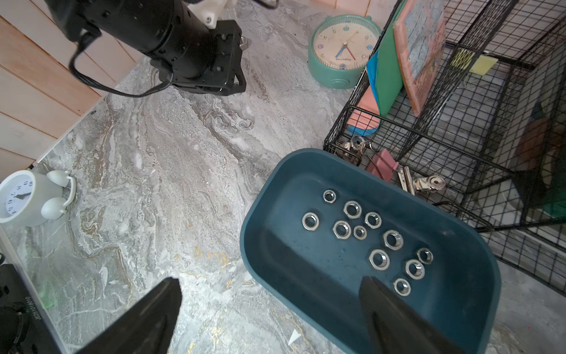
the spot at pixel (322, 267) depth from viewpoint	0.268 meters
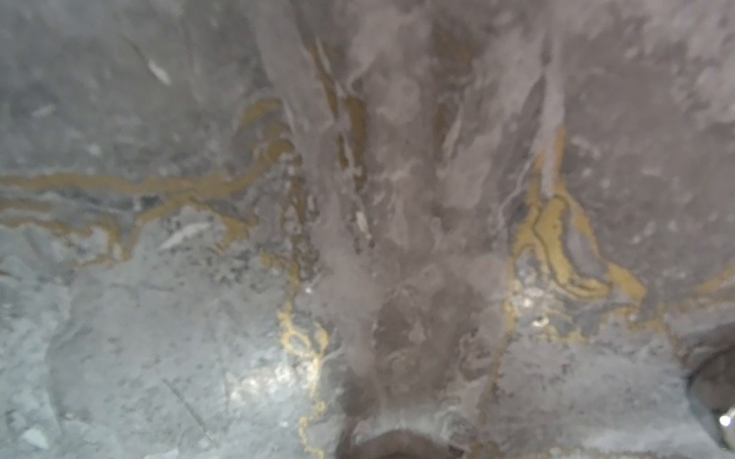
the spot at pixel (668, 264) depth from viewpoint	0.069 meters
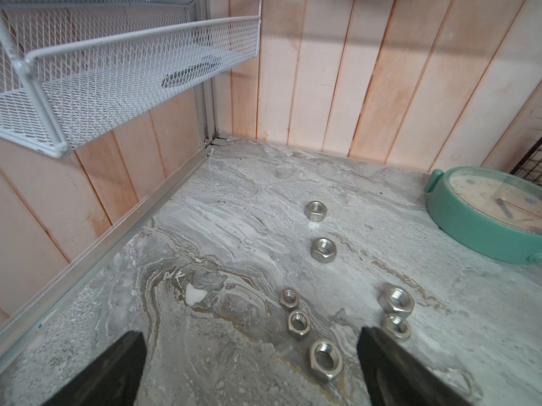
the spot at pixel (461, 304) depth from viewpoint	0.222 meters
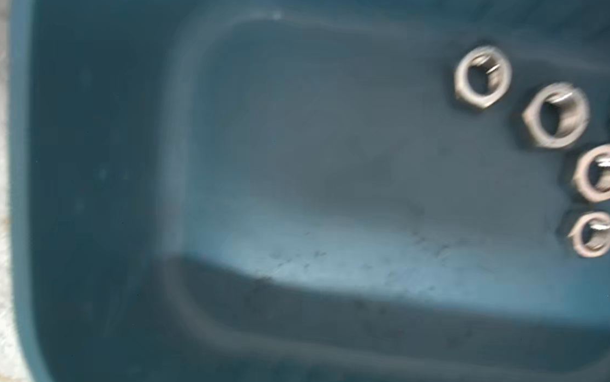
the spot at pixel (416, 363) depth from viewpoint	0.155 meters
